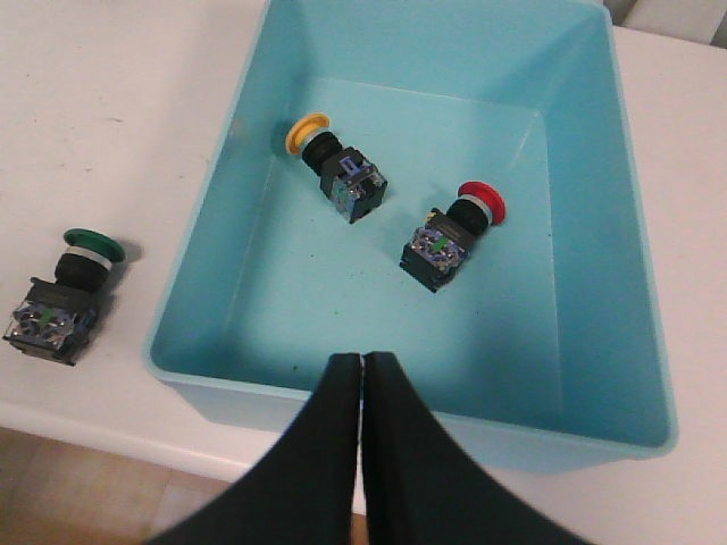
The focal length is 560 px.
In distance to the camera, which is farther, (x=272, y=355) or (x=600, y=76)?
(x=600, y=76)

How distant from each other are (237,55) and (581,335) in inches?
14.20

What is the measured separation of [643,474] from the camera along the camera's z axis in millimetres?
342

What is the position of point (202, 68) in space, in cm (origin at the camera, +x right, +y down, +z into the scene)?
(-13.3, -16.2, 47.8)

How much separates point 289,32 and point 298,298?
0.202m

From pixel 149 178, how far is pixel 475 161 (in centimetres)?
25.0

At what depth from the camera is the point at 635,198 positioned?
31.3 cm

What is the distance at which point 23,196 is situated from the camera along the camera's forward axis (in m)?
0.396

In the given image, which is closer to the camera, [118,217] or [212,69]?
[118,217]

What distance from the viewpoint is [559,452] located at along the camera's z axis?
10.55 inches

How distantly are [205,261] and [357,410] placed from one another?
0.224 meters

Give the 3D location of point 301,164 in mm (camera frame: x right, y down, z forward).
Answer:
(-45, -74, 432)

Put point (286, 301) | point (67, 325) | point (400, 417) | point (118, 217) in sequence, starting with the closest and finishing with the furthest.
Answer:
point (400, 417) → point (67, 325) → point (286, 301) → point (118, 217)

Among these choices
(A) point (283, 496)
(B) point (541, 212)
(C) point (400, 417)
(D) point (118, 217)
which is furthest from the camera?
(B) point (541, 212)

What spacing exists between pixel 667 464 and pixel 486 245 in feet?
0.582

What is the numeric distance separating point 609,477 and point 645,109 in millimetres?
330

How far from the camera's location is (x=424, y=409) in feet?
0.294

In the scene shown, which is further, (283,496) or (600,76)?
(600,76)

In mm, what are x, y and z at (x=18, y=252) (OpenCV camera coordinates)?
(-226, -5, 374)

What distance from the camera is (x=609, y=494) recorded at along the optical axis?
33.3 centimetres

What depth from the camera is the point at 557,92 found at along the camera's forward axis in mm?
454

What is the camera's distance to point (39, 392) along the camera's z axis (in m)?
0.329

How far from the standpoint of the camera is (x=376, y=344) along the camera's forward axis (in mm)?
360
